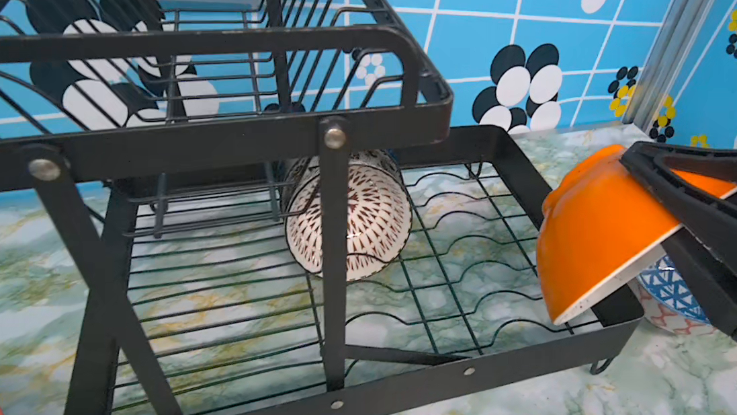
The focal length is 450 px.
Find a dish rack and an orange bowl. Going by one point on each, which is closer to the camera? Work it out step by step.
Dish rack: pixel (185, 243), depth ~ 46.1 cm
Orange bowl: pixel (607, 226), depth ~ 20.6 cm
Compare the depths: 20.6 < 46.1
Answer: orange bowl
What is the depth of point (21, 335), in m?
0.375
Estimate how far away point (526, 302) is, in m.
0.450
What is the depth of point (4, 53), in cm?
13.3
